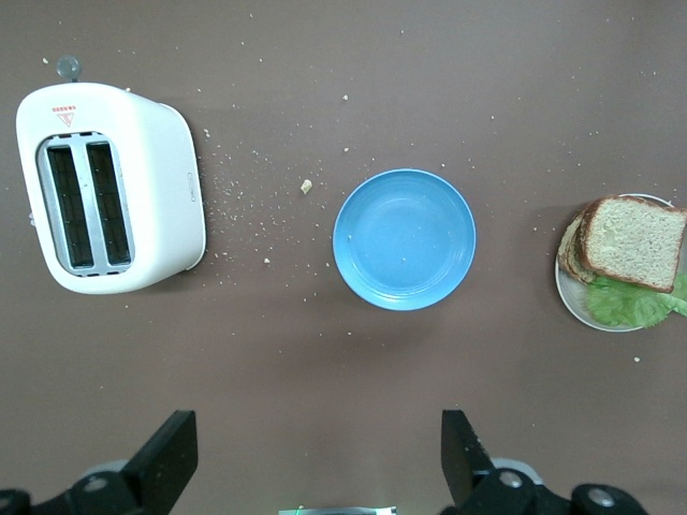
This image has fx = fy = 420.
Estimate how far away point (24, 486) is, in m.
0.682
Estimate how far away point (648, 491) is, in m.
0.667
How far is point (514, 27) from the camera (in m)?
0.548
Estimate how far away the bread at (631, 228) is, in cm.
52.9
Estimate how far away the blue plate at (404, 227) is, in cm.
58.2
